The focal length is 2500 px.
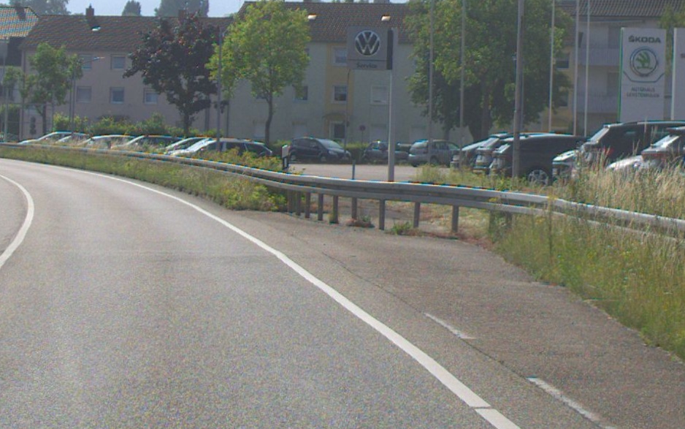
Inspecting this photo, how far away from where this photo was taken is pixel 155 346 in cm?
1857

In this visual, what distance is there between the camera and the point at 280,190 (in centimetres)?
5254

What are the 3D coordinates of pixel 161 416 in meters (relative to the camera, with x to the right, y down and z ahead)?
(-1.01, 1.12, 13.92)

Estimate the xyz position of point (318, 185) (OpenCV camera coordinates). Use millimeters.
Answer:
(-451, -550, 47865)

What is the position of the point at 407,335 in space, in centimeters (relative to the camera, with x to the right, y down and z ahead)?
(51, 94, 1966)

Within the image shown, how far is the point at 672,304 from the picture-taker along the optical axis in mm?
21635

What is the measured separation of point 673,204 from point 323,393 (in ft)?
40.9

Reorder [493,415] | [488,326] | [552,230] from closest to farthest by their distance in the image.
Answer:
[493,415] → [488,326] → [552,230]

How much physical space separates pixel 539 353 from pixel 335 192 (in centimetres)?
2804

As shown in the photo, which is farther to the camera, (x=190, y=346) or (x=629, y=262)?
(x=629, y=262)

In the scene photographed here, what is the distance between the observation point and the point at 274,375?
650 inches

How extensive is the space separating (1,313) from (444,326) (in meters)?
3.89

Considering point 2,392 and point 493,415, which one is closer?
point 493,415

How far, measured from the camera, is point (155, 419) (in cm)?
1381

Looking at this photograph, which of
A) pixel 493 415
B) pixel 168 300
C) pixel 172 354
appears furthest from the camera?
pixel 168 300

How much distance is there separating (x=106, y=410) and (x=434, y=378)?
8.96 ft

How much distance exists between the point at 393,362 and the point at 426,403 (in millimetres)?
2679

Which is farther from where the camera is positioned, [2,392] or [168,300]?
[168,300]

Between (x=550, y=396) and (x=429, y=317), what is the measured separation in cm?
665

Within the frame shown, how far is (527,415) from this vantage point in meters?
14.2

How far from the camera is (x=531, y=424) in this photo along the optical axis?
45.2 ft

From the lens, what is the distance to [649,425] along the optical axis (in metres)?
13.9

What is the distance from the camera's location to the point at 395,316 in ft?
72.1
